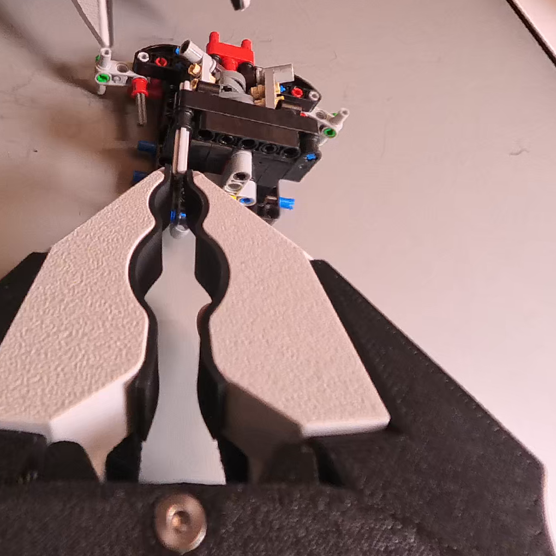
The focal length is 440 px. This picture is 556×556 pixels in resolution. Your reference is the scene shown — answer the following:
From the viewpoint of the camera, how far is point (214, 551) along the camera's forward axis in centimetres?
5.2

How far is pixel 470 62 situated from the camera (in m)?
0.317

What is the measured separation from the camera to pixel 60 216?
0.516ft

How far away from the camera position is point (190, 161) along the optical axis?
0.155m

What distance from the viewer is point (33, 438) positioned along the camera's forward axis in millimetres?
60

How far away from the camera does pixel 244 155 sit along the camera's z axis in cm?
15.2

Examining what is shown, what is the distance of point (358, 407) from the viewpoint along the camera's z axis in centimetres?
7.4

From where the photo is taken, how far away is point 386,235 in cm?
22.6

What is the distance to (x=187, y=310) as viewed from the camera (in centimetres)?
16.9
